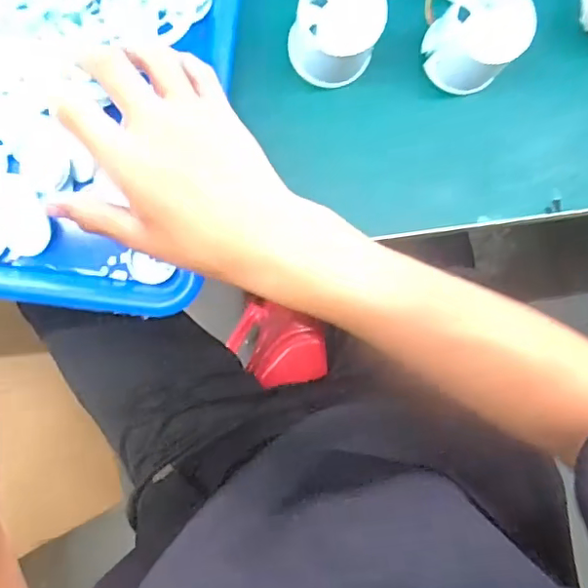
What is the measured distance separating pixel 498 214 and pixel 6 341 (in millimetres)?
576

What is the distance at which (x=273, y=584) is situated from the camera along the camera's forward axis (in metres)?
0.247

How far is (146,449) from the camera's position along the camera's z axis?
1.842ft

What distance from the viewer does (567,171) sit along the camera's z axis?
397 millimetres

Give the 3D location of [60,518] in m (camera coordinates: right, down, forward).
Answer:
(-0.280, 0.269, 0.683)

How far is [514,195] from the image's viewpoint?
1.314 feet

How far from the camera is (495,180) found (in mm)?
403

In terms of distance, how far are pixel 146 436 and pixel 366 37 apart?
1.355 feet

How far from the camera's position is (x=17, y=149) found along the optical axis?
0.357 m

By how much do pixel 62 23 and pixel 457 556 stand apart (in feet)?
1.191

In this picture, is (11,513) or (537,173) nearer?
(537,173)

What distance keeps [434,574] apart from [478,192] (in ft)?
0.881

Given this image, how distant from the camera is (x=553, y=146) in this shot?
39.7 cm

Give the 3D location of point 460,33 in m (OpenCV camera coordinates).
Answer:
(0.106, -0.166, 0.362)

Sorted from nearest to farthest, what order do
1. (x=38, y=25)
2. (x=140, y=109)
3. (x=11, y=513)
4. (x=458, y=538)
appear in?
(x=458, y=538), (x=140, y=109), (x=38, y=25), (x=11, y=513)

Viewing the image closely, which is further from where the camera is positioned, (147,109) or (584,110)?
(584,110)

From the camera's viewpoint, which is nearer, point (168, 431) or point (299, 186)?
point (299, 186)

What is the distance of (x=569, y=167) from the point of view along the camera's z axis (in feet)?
1.304

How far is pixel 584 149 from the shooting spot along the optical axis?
399 mm

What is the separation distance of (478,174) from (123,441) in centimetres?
41.3

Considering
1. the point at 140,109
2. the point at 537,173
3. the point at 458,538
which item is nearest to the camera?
the point at 458,538

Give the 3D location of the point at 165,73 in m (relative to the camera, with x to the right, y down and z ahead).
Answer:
(-0.069, -0.119, 0.307)

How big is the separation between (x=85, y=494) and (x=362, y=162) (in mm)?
542
